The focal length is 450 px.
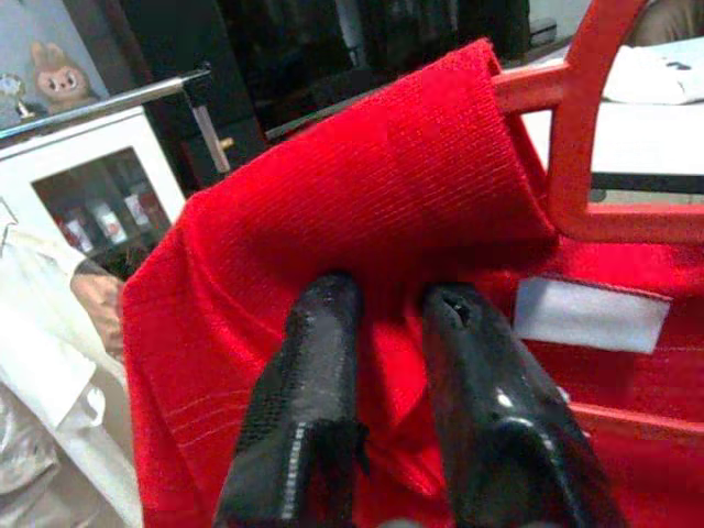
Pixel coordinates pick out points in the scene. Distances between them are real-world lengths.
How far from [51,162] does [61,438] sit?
0.666 m

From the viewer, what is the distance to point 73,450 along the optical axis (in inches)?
21.35

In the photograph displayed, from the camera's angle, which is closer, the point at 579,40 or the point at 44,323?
the point at 579,40

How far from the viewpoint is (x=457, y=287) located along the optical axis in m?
0.091

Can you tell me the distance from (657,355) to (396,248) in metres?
0.058

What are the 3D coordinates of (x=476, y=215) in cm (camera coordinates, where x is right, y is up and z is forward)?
(2.1, 0.8, 7.7)

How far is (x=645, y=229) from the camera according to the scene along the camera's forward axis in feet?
0.239

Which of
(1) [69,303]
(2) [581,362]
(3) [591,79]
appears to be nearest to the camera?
(3) [591,79]

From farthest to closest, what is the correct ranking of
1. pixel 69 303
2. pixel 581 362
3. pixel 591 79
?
pixel 69 303 > pixel 581 362 > pixel 591 79

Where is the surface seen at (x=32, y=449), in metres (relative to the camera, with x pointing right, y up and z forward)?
(-0.394, -0.230, 0.548)

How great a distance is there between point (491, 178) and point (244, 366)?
73 millimetres

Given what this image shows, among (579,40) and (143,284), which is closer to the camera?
(579,40)

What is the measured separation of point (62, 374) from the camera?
1.698 feet

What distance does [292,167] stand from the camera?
0.089 metres

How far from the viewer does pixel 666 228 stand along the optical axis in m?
0.072

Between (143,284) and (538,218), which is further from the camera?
(143,284)

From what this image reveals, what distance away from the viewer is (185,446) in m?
0.128

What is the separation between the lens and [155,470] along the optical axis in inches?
5.21

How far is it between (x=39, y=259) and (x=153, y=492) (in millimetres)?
510

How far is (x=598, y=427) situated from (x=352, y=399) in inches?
2.53

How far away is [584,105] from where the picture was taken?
7.0 cm

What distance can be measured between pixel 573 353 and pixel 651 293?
0.79 inches

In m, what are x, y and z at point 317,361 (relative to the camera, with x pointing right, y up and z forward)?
(-0.005, -0.014, 0.065)
